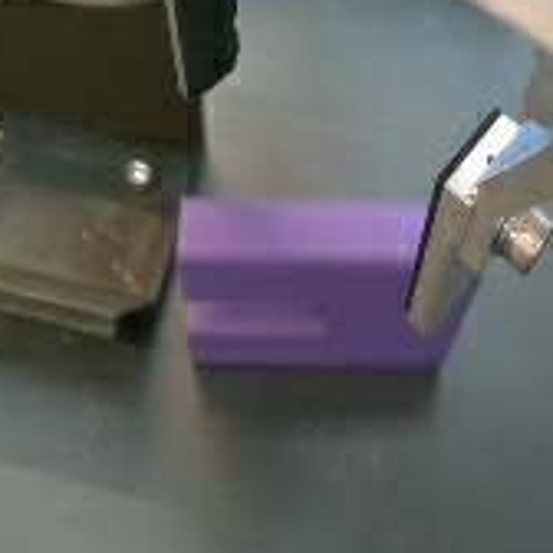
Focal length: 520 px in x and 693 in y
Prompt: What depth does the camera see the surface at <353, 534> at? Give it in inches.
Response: The depth is 7.0 in.

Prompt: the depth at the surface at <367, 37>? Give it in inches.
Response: It's roughly 11.9 in from the lens.

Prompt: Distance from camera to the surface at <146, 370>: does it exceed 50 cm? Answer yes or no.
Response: No.

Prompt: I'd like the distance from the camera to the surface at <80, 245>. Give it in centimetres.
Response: 21.9 cm.

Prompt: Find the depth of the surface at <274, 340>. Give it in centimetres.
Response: Its depth is about 19.2 cm.

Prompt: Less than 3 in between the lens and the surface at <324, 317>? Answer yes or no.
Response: No.

